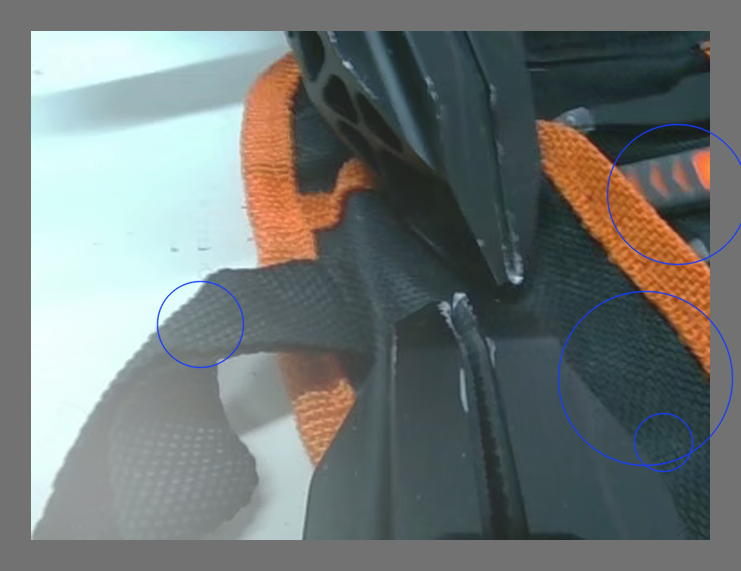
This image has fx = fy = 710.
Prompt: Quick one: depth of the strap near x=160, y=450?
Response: 8.6 cm

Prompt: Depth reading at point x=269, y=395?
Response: 10.3 cm

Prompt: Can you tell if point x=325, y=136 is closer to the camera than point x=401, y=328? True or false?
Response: false

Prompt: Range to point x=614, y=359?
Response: 10.0 cm

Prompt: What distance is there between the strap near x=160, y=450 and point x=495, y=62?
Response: 7.3 cm

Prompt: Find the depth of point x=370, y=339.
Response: 10.1 cm

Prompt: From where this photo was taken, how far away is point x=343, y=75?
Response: 10.6 cm

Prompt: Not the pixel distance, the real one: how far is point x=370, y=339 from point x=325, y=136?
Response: 4.3 cm

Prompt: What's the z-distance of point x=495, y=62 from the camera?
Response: 10.8 cm

